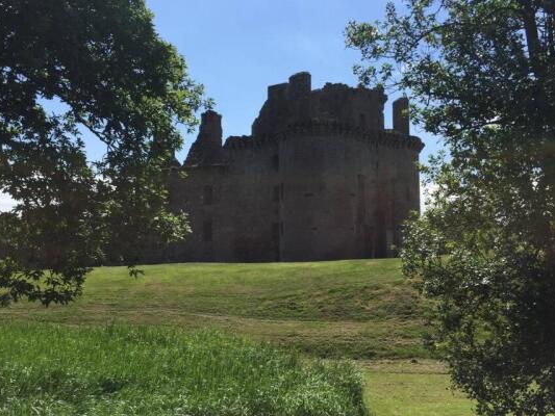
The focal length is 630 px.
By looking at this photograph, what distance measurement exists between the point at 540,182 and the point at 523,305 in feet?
4.83

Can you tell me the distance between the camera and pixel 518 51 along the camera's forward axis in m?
6.63

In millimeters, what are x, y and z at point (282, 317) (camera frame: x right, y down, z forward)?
(177, 3799, 21855)

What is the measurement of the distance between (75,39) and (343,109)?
3943cm

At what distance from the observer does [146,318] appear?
2163cm

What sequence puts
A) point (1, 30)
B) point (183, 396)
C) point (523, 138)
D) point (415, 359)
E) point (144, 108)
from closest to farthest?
point (523, 138) < point (183, 396) < point (1, 30) < point (144, 108) < point (415, 359)

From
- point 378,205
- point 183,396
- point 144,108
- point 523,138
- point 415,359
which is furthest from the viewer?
point 378,205

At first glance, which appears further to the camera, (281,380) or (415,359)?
(415,359)

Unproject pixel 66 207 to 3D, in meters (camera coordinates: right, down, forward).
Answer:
(-2.99, -0.01, 8.87)

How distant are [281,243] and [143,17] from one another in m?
35.7

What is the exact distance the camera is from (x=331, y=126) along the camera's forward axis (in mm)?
44174

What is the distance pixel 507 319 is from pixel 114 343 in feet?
23.5

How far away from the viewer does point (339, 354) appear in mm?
17660

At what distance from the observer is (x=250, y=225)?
4943 cm

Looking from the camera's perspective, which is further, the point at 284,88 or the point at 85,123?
the point at 284,88

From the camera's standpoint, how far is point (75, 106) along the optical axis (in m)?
9.67

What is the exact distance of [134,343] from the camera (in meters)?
12.0

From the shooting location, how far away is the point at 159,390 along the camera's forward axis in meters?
7.80

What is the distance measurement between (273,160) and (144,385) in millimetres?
40850

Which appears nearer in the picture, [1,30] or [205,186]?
[1,30]

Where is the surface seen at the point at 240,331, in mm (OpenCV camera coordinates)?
(-1171, 3849, 19680)

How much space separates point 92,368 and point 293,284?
1748cm

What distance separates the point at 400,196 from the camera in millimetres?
50674
